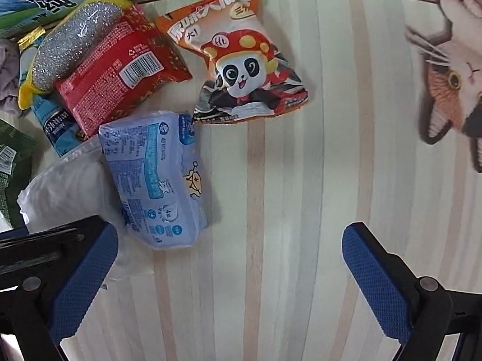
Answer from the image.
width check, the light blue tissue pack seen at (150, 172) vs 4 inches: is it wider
no
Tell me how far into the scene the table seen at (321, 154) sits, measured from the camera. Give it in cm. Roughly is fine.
21 centimeters
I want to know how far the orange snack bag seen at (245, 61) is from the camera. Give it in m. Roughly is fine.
0.20 meters
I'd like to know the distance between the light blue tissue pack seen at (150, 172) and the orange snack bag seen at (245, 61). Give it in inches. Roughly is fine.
4 inches
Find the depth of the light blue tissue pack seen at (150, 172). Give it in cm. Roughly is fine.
20 centimeters
